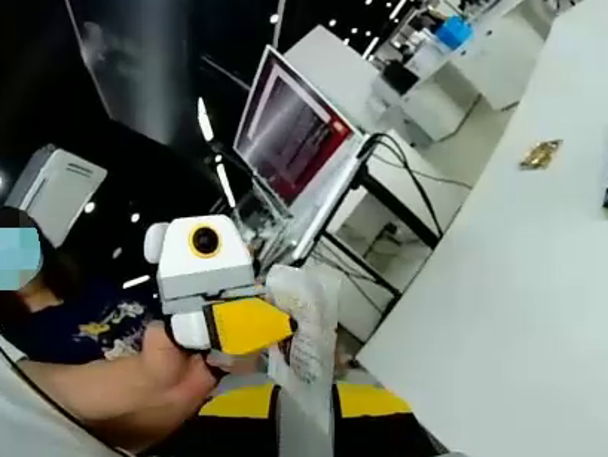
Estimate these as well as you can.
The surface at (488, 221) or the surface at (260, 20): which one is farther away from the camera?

The surface at (260, 20)

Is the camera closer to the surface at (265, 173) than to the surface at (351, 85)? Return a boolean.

True

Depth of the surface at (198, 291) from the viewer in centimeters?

About 23 cm

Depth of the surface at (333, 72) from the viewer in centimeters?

About 433 cm

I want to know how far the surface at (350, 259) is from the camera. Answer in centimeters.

About 165 cm

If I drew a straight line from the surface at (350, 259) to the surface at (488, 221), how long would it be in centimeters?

About 128 cm

